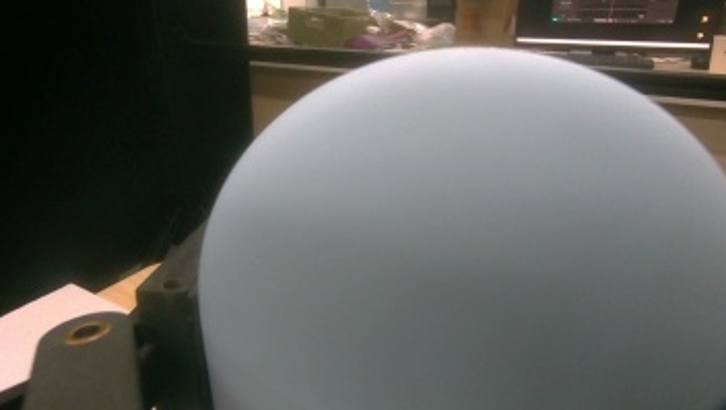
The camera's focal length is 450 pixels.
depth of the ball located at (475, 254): 6.0 centimeters
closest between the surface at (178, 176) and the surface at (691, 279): the surface at (691, 279)
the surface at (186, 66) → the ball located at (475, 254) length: 129.3 centimeters
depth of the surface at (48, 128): 106.0 centimeters
